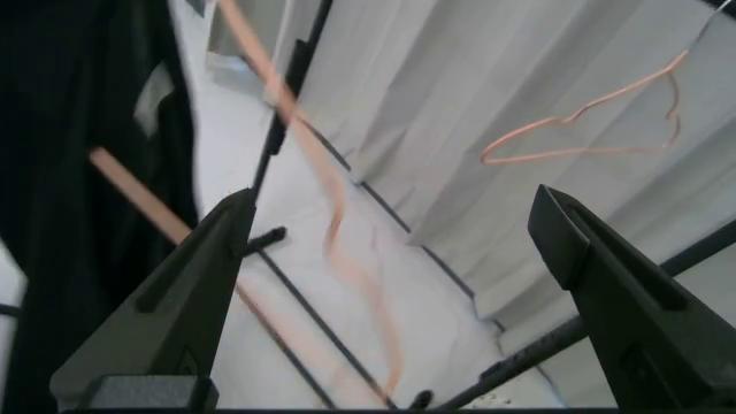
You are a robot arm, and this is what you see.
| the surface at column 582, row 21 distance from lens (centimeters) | 101.5 |
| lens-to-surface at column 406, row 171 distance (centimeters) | 159.6 |
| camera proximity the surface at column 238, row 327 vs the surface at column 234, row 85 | surface at column 238, row 327 |
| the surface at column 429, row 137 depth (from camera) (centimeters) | 148.5 |
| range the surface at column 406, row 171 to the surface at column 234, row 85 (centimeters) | 95.5 |
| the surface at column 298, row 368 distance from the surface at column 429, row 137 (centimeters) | 96.0 |
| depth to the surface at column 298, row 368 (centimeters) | 105.4 |
